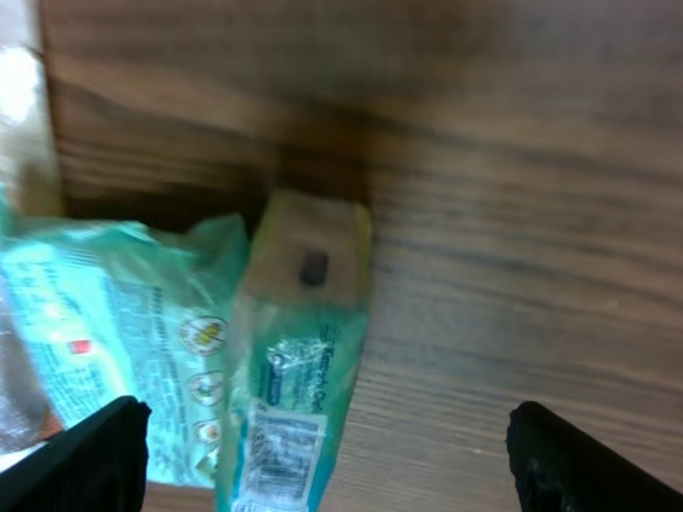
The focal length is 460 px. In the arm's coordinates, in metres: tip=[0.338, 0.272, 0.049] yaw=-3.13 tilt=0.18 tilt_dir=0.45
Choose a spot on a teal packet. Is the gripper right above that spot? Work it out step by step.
Teal packet: at (121, 286)
Spot straight below the gripper: (339, 419)
Error right in the picture ≈ -0.058 m
Error up in the picture ≈ 0.015 m
Picture right, in the arm's axes = (cos(yaw), sin(yaw)) = (cos(-3.13), sin(-3.13)) = (-1.000, -0.012)
Picture up, in the arm's axes = (-sin(yaw), cos(yaw)) = (0.012, -1.000)
Move = error right × picture right + error up × picture up = -0.058 × (-1.000, -0.012) + 0.015 × (0.012, -1.000) = (0.058, -0.014) m
Target = tip + move = (0.338, 0.272) + (0.058, -0.014) = (0.396, 0.258) m
Length of the move = √(0.058² + (-0.014)²) = 0.060 m
Lined up (within 0.02 m)? 0.060 ≥ 0.02, so no
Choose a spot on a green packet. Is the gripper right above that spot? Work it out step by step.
Green packet: at (302, 306)
Spot straight below the gripper: (339, 419)
Error right in the picture ≈ -0.007 m
Error up in the picture ≈ 0.028 m
Picture right, in the arm's axes = (cos(yaw), sin(yaw)) = (cos(-3.13), sin(-3.13)) = (-1.000, -0.012)
Picture up, in the arm's axes = (-sin(yaw), cos(yaw)) = (0.012, -1.000)
Move = error right × picture right + error up × picture up = -0.007 × (-1.000, -0.012) + 0.028 × (0.012, -1.000) = (0.007, -0.028) m
Target = tip + move = (0.338, 0.272) + (0.007, -0.028) = (0.345, 0.244) m
Length of the move = √(0.007² + (-0.028)²) = 0.029 m
Lined up (within 0.02 m)? 0.029 ≥ 0.02, so no
